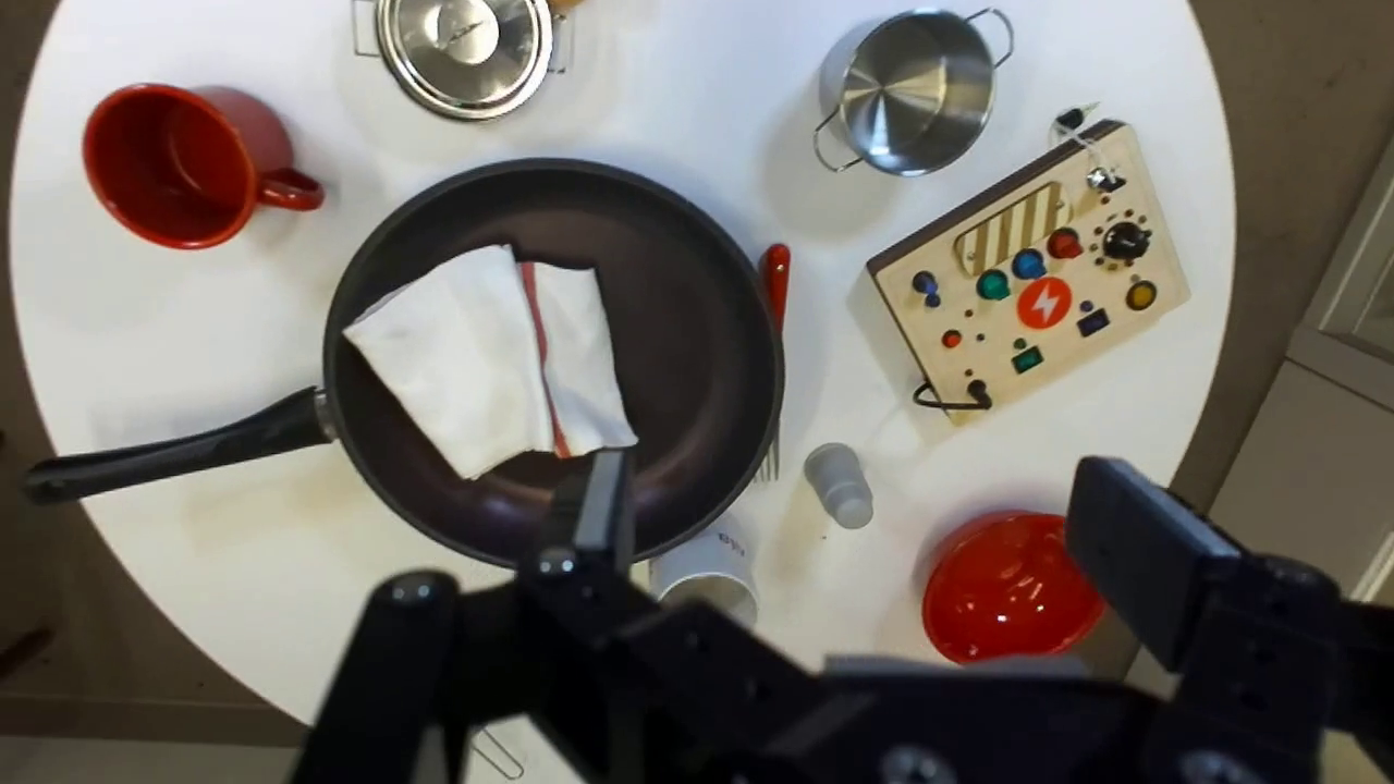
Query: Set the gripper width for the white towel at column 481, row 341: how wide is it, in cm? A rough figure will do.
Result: About 16 centimeters.
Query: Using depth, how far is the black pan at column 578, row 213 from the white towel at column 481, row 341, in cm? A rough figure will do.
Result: About 11 centimeters.
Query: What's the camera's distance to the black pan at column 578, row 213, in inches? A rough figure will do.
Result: About 22 inches.
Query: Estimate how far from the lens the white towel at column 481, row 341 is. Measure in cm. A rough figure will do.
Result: About 55 centimeters.
